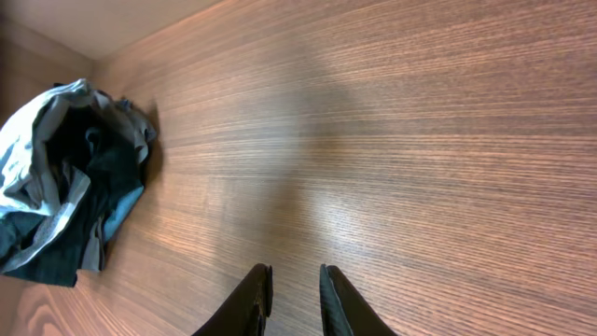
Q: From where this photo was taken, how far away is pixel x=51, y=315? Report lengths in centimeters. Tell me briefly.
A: Along the camera's viewing axis, pixel x=51, y=315 is 57.1 centimeters out.
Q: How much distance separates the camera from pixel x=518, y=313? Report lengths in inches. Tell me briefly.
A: The z-distance from the camera to pixel x=518, y=313 is 6.9 inches.
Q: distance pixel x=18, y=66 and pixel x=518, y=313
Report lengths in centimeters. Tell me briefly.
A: Measured point to point, pixel x=18, y=66 and pixel x=518, y=313 are 100.2 centimeters apart.
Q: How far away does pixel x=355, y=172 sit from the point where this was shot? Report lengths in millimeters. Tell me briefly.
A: The range from the camera to pixel x=355, y=172 is 262 millimeters.
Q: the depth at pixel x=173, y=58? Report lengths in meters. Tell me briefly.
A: Along the camera's viewing axis, pixel x=173, y=58 is 0.523 meters out.
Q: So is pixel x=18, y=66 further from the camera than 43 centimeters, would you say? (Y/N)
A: Y
